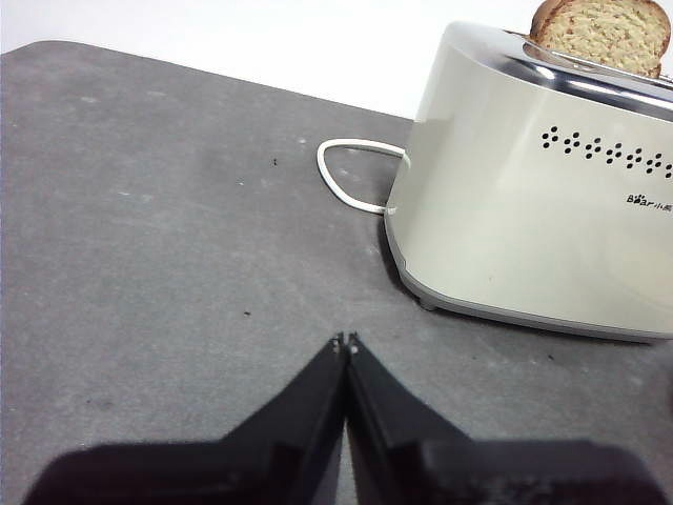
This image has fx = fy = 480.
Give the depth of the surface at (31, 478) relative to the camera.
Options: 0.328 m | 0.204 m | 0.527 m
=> 0.204 m
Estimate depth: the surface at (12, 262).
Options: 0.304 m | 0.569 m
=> 0.304 m
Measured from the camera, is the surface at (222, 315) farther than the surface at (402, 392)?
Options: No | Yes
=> Yes
